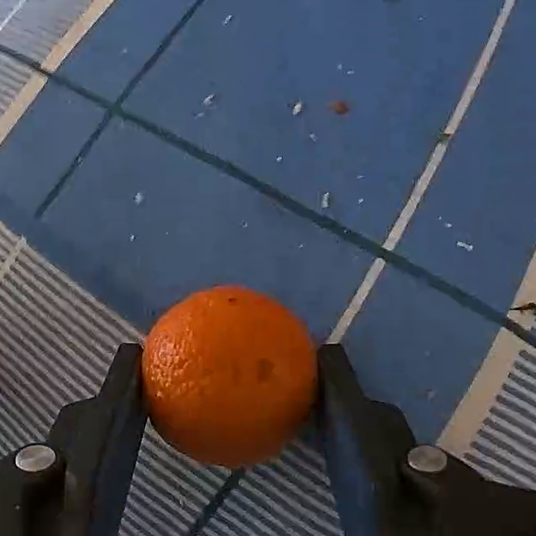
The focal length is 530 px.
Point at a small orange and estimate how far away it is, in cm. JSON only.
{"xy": [228, 370], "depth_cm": 9.8}
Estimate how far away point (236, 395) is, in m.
0.10
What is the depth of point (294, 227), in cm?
13.9
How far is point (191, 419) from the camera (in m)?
0.10
